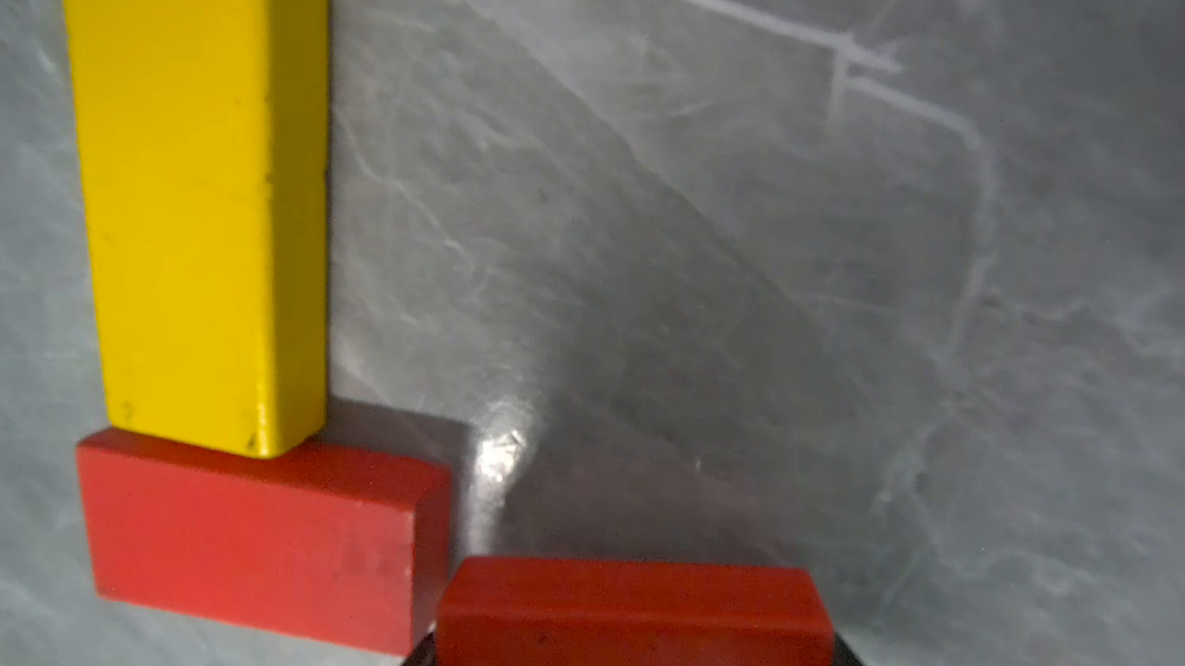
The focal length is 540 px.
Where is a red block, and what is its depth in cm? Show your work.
Pixel: (302, 542)
Endpoints: (242, 624), (271, 459)
Apparent size = √((271 - 242)² + (624 - 459)²) = 168 px
Real size ≈ 3.0 cm
Distance = focal length × real size / apparent size = 540 × 3.0 / 168 = 9.6 cm
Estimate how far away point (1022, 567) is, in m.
0.097
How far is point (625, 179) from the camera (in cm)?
8.7
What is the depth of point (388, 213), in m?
0.092
